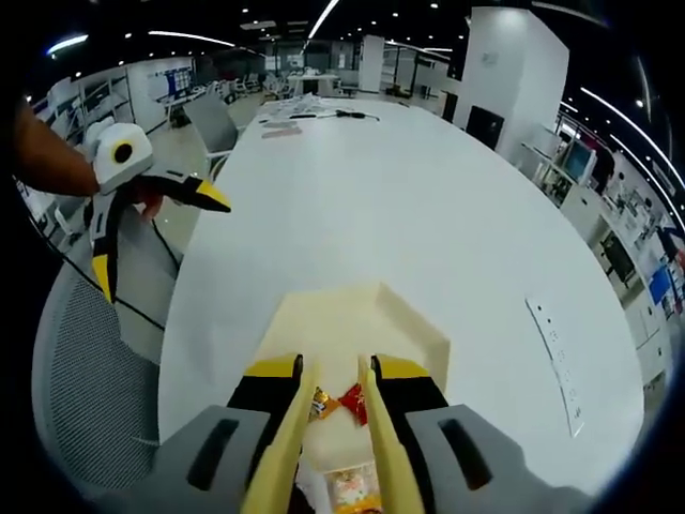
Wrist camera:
When you look at this picture and think about how far things are from the camera, which would you say is nearer, the spot at pixel (x=429, y=125) or the spot at pixel (x=272, y=93)? The spot at pixel (x=429, y=125).
Tell me the distance from the viewpoint to the spot at pixel (x=470, y=95). Answer in centimetres. 201.4 cm.
The spot at pixel (x=461, y=159) is it farther from camera than the spot at pixel (x=195, y=100)? Answer yes or no. No.
Is the spot at pixel (x=364, y=432) more distant from the camera than 41 cm? Answer yes or no. No.
